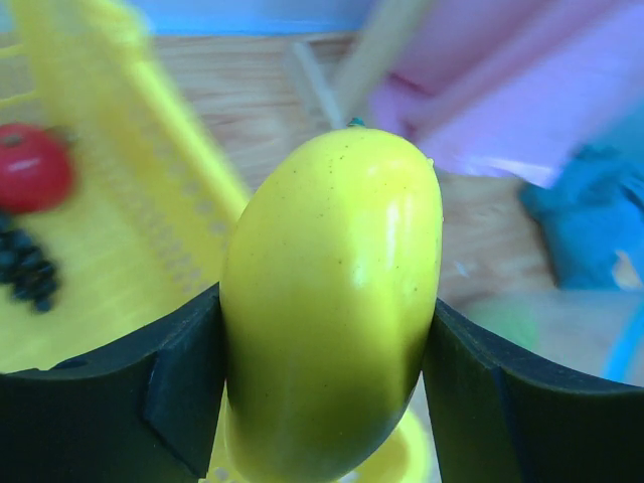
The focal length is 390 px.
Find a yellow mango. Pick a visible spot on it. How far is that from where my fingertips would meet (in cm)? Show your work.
Where the fingertips would meet: pixel (326, 294), depth ≈ 14.9 cm
Yellow mango: pixel (332, 302), depth ≈ 9.6 cm
Ahead = object depth - fingertip depth = 9.6 - 14.9 = -5.3 cm
Right of the fingertips ≈ 0.2 cm
Down from the fingertips ≈ -0.5 cm
Total distance = √(ahead² + right² + down²) = √((-5.3)² + 0.2² + (-0.5)²) = 5.3 cm
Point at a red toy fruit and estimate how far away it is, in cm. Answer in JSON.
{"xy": [32, 166], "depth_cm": 33.8}
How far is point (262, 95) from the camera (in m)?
0.536
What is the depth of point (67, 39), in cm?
28.1
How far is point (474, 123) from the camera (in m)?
0.333
